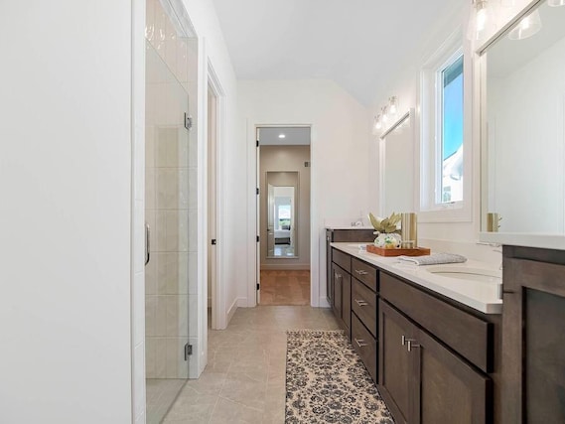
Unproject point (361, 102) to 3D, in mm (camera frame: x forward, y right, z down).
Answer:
(3745, 967, -1333)

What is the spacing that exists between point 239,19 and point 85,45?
2177 millimetres

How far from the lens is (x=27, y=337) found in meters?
0.65

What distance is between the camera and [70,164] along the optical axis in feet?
2.51

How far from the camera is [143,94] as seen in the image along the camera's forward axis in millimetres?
1192

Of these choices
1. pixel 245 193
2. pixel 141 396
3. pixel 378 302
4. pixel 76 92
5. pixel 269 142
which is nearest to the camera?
pixel 76 92

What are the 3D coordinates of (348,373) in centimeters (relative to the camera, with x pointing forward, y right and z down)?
(205, 44, 108)

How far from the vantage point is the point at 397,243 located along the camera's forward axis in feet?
7.05

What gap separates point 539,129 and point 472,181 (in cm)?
50

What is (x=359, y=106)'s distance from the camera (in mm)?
3788

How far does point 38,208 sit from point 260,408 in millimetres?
1557

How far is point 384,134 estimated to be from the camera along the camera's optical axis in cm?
319

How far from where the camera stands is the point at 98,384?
895 mm

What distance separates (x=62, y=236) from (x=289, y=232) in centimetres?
585

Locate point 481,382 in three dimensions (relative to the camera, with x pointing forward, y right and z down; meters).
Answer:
(0.83, 0.53, 0.46)

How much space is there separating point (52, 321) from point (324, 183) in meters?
3.24

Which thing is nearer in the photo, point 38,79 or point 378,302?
point 38,79

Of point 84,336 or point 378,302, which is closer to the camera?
point 84,336

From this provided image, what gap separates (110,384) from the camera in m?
0.96

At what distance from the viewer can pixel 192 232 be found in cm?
198

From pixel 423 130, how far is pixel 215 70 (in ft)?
5.70

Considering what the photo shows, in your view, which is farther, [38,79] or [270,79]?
[270,79]

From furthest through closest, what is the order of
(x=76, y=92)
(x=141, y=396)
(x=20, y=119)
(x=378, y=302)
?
(x=378, y=302) > (x=141, y=396) > (x=76, y=92) > (x=20, y=119)
